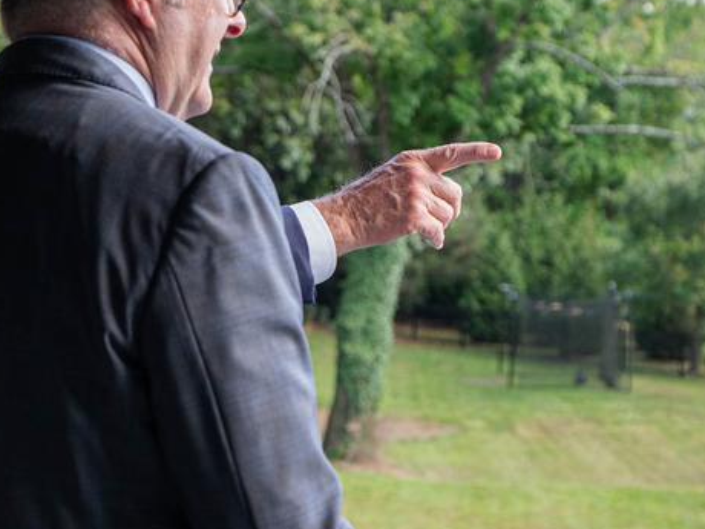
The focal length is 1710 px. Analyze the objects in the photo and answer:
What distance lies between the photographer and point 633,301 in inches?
878

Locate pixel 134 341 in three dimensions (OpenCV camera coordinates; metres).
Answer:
(-0.15, 0.05, 1.16)

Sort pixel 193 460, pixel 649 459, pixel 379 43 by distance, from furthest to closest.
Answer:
1. pixel 649 459
2. pixel 379 43
3. pixel 193 460

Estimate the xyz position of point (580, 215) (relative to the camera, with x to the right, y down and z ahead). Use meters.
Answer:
(2.64, -0.57, 20.61)

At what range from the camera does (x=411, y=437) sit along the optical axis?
20.8 meters

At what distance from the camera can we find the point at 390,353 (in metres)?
20.0

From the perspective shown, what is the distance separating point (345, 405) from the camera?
63.8 ft

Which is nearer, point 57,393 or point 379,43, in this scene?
point 57,393

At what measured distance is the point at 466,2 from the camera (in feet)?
54.6

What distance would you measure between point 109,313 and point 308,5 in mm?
15539

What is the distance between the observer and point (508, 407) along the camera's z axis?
72.9ft

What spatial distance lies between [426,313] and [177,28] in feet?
73.0

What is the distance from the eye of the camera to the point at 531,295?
73.9 ft

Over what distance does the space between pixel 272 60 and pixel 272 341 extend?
54.7ft

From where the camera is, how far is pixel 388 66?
1682cm

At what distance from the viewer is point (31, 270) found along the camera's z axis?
1.18m

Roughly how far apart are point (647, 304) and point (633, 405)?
130 cm

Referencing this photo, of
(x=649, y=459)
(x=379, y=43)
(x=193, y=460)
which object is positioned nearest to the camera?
(x=193, y=460)

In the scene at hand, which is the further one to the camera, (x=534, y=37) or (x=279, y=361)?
(x=534, y=37)

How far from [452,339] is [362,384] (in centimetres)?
438

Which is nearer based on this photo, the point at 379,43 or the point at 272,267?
the point at 272,267

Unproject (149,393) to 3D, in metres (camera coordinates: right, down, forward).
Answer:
(-0.14, 0.09, 1.16)

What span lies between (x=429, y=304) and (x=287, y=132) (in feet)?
19.4
